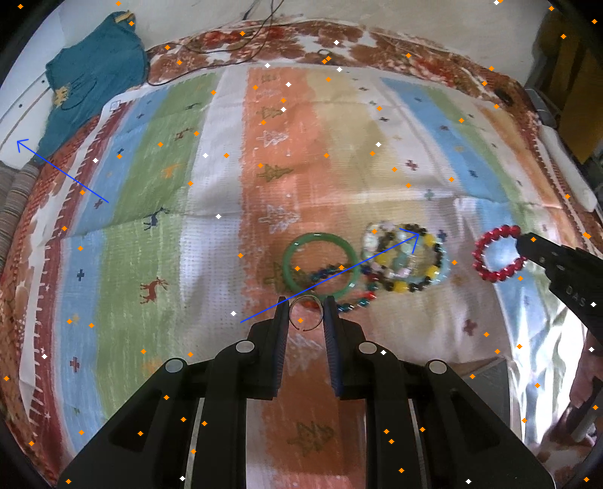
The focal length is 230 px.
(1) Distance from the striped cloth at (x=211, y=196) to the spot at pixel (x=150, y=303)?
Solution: approx. 5.4 inches
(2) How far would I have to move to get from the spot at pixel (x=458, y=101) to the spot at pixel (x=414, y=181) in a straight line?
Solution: approx. 18.9 inches
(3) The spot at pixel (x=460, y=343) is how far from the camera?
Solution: approx. 7.6 inches
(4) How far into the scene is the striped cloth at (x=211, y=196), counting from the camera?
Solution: approx. 9.7 inches
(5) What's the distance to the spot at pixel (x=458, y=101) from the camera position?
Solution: approx. 17.9 inches
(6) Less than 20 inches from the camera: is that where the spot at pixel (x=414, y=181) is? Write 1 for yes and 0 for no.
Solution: 1
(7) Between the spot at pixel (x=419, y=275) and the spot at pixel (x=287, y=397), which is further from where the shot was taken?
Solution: the spot at pixel (x=419, y=275)
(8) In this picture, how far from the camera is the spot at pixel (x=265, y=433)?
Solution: approx. 5.7 inches
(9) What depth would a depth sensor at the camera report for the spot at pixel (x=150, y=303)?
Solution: approx. 7.4 inches
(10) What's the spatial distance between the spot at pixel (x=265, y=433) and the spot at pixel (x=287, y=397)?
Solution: approx. 1.6 inches
